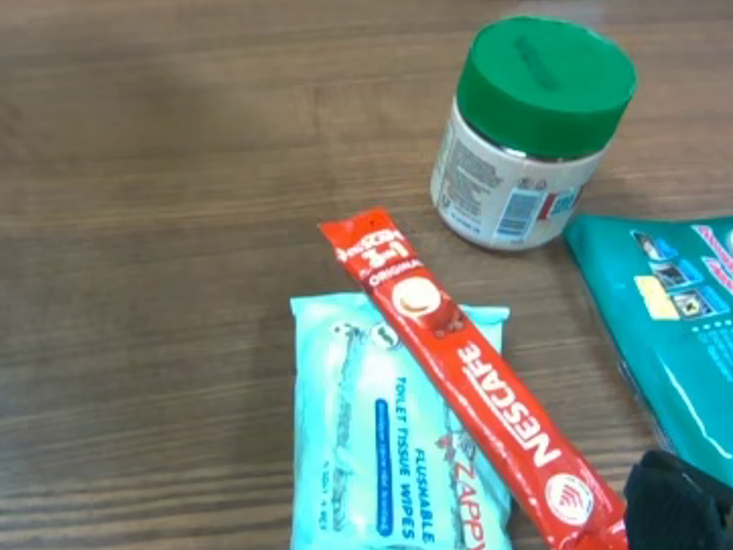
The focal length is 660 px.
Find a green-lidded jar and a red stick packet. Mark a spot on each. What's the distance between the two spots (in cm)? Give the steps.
Green-lidded jar: at (547, 80), depth ≈ 25.3 cm
Red stick packet: at (569, 502), depth ≈ 19.9 cm
Difference across the image ≈ 14.3 cm
Depth difference = 25.3 - 19.9 = 5.4 cm
Total distance = √(difference across the image² + depth difference²) = √(14.3² + 5.4²) = 15.3 cm
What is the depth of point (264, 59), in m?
0.397
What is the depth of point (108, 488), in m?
0.232
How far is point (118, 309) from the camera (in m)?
0.279
